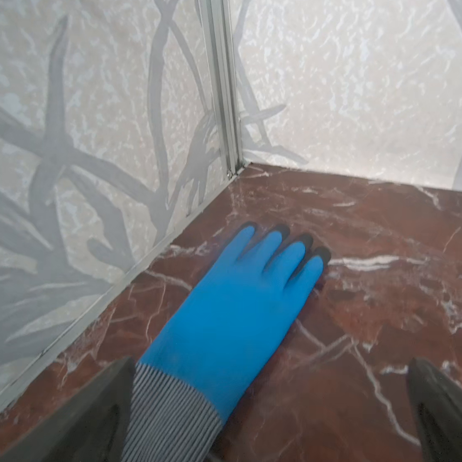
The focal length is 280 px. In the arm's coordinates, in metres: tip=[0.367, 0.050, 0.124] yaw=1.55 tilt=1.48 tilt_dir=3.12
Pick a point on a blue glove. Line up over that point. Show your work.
Blue glove: pixel (238, 304)
Where the gripper would land: below the image
Offset right in the image ≈ -0.028 m
Offset up in the image ≈ 0.108 m
Image right, in the arm's axes = (cos(yaw), sin(yaw)) = (cos(1.55), sin(1.55)) = (0.021, 1.000)
Image up, in the arm's axes = (-sin(yaw), cos(yaw)) = (-1.000, 0.021)
Move = offset right * image right + offset up * image up = -0.028 * (0.021, 1.000) + 0.108 * (-1.000, 0.021) = (-0.109, -0.026) m
Target = tip + move = (0.367, 0.050) + (-0.109, -0.026) = (0.258, 0.024) m
Distance to move = sqrt((-0.109)^2 + (-0.026)^2) = 0.112 m
Lined up to begin with (within 0.02 m)? 0.112 >= 0.02, so no
